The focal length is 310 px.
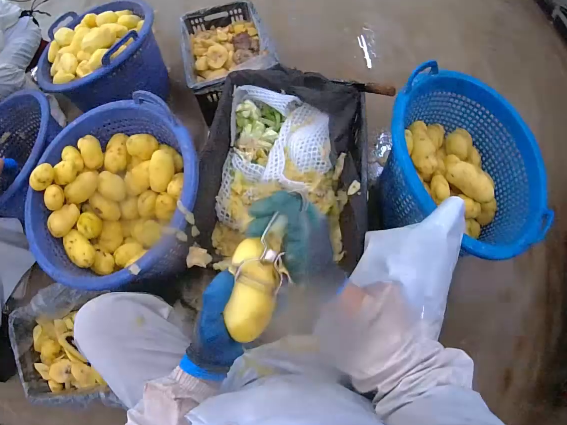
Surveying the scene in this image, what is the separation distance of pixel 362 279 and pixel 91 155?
2.257 ft

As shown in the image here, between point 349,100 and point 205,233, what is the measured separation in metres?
0.460

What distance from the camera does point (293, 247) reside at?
0.350 m

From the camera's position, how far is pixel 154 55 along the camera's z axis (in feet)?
2.847

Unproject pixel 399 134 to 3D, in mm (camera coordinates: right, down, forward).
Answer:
(250, -158, 604)

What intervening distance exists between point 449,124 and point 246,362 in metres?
0.845

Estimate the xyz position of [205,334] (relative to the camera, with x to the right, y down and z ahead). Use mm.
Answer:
(-86, 145, 337)

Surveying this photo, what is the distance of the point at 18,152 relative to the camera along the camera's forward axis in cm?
85.6

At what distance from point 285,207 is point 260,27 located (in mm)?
810

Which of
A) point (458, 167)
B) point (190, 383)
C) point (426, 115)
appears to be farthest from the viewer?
point (426, 115)

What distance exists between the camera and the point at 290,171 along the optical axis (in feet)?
2.366

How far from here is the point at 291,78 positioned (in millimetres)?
674

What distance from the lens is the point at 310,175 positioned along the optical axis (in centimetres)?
71.8

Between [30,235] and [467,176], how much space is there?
1060 mm

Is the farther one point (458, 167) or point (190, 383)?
point (458, 167)

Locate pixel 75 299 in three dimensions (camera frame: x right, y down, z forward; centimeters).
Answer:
(-51.3, 22.8, 62.8)

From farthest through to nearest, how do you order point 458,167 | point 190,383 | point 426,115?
point 426,115
point 458,167
point 190,383

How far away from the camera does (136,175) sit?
69.9 cm

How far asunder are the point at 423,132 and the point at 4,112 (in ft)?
4.390

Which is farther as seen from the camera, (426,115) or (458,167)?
(426,115)

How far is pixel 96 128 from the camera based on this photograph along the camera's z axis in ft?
2.193

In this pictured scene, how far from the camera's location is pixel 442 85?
672 millimetres
